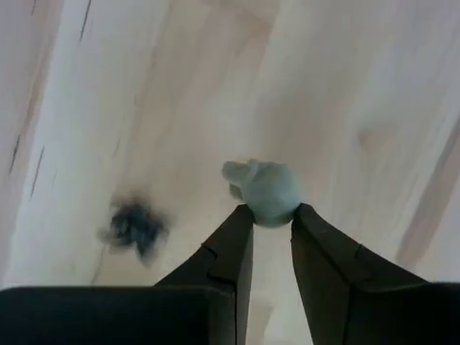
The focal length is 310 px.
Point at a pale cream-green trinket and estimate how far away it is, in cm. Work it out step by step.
Location: (264, 190)
Edges: (250, 159), (283, 225)
Apparent size = sqrt((283 - 250)^2 + (225 - 159)^2) = 74 px
Physical size ≈ 2.6 cm
Distance from the camera = focal length * physical size / apparent size = 310 * 2.6 / 74 = 10.9 cm
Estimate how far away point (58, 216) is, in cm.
15.0
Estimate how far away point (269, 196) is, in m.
0.10
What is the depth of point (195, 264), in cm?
6.6
